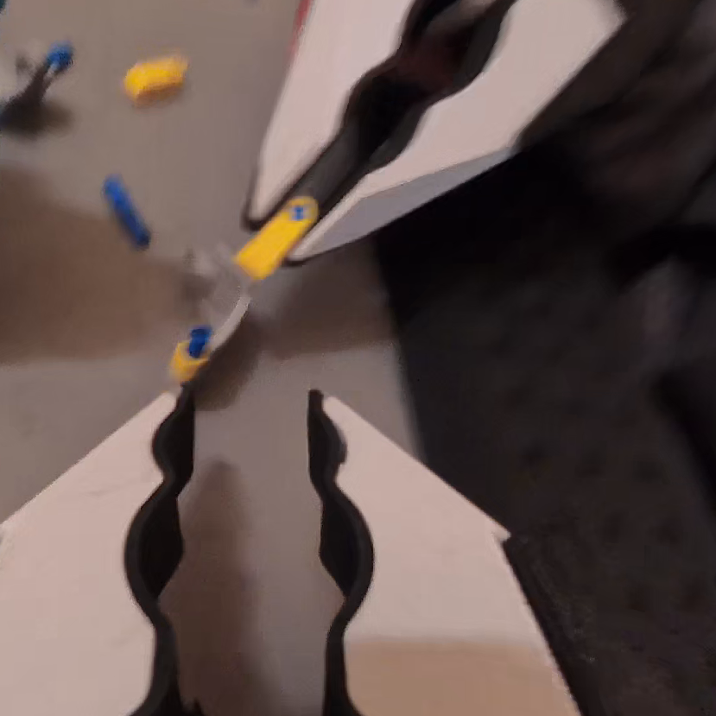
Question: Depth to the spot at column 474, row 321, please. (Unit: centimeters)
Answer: Approximately 25 cm

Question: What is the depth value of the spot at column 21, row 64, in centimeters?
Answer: Approximately 21 cm

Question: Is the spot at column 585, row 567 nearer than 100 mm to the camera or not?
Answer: No

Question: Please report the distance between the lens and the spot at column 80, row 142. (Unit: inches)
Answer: Approximately 9 in

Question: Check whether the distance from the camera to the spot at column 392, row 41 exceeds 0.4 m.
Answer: No

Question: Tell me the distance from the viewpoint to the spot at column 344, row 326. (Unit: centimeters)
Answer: Approximately 24 cm

